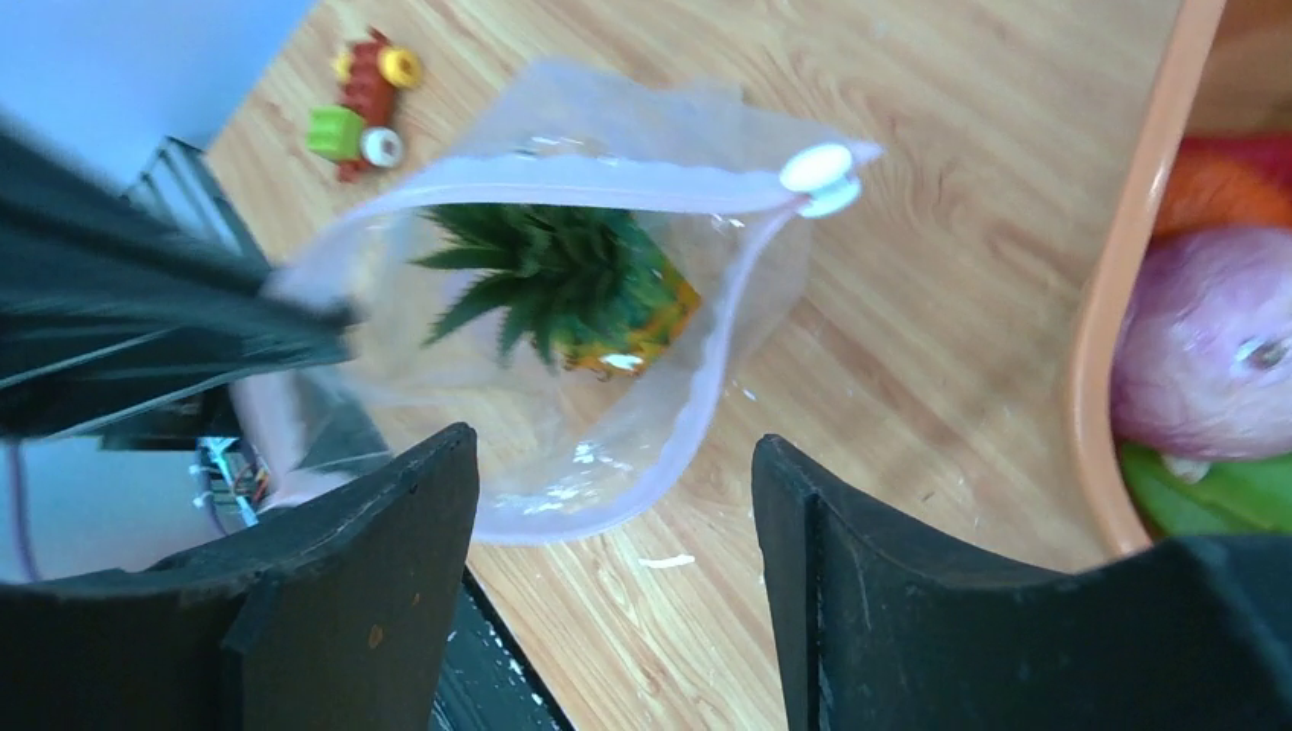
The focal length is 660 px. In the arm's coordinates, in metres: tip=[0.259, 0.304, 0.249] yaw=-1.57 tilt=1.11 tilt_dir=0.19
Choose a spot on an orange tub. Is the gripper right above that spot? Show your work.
Orange tub: pixel (1222, 92)
Spot straight below the gripper: (785, 471)
Gap right in the picture ≈ 0.199 m
Gap up in the picture ≈ 0.152 m
Picture right, in the arm's axes = (cos(yaw), sin(yaw)) = (cos(-1.57), sin(-1.57)) = (0.001, -1.000)
Picture up, in the arm's axes = (-sin(yaw), cos(yaw)) = (1.000, 0.001)
Move = gap right * picture right + gap up * picture up = 0.199 * (0.001, -1.000) + 0.152 * (1.000, 0.001) = (0.152, -0.199) m
Target = tip + move = (0.259, 0.304) + (0.152, -0.199) = (0.411, 0.105) m
Distance to move = sqrt(0.152^2 + (-0.199)^2) = 0.250 m
Lined up (within 0.02 m)? 0.250 >= 0.02, so no
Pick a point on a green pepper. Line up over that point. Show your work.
Green pepper: pixel (1236, 501)
Spot straight below the gripper: (785, 471)
Gap right in the picture ≈ 0.167 m
Gap up in the picture ≈ -0.017 m
Picture right, in the arm's axes = (cos(yaw), sin(yaw)) = (cos(-1.57), sin(-1.57)) = (0.001, -1.000)
Picture up, in the arm's axes = (-sin(yaw), cos(yaw)) = (1.000, 0.001)
Move = gap right * picture right + gap up * picture up = 0.167 * (0.001, -1.000) + (-0.017) * (1.000, 0.001) = (-0.017, -0.167) m
Target = tip + move = (0.259, 0.304) + (-0.017, -0.167) = (0.242, 0.137) m
Distance to move = sqrt((-0.017)^2 + (-0.167)^2) = 0.168 m
Lined up to begin with (within 0.02 m)? 0.168 >= 0.02, so no
